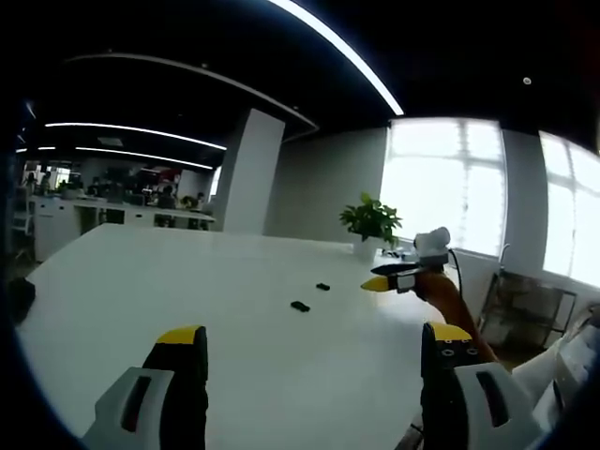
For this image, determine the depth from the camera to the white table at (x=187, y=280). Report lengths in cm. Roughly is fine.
32 cm.

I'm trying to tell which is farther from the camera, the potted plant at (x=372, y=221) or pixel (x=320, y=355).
The potted plant at (x=372, y=221).

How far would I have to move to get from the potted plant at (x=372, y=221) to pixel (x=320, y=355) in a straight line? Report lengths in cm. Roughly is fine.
96 cm.

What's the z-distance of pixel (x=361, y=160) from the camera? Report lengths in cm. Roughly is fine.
283 cm.

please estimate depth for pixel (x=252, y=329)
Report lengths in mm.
224 mm.

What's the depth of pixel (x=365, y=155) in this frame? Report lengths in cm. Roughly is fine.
280 cm.

